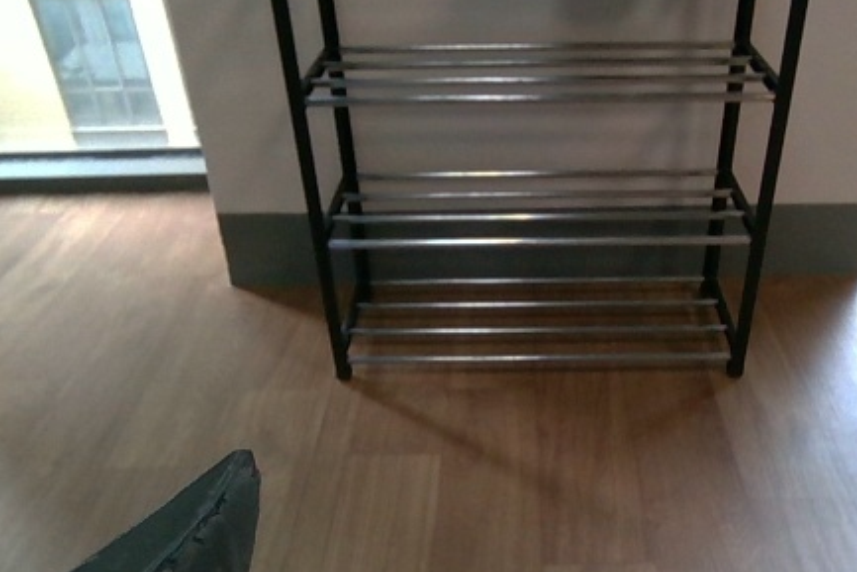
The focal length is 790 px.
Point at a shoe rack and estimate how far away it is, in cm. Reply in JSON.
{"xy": [476, 307], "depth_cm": 106.3}
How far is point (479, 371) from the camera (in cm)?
98.0
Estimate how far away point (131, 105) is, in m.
1.375
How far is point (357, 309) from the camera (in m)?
1.042
